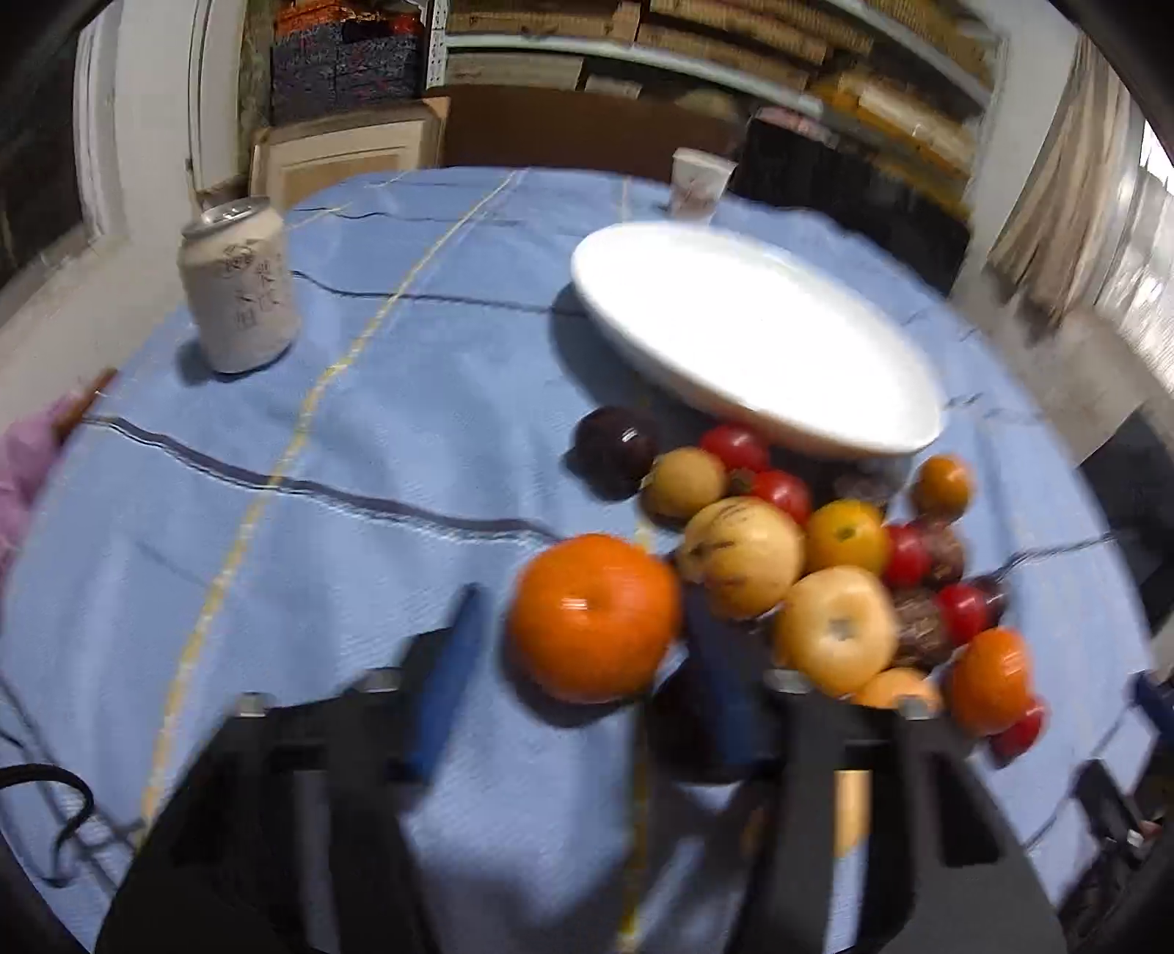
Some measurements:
If the pale yellow fruit at pixel (x=687, y=478) should be pushed toward the can at pixel (x=234, y=269), do the fingers go on its right or left side in the camera image?
Right
Scanning the photo from top to bottom, do you reach the pale yellow fruit at pixel (x=687, y=478) before the can at pixel (x=234, y=269)?
No
After a quarter turn to the right, which edge would the can at pixel (x=234, y=269) be closer to, the bottom or top?
Top
With only the camera's flash as light, would the can at pixel (x=234, y=269) receive less flash light than the paper cup at pixel (x=698, y=173)?
No
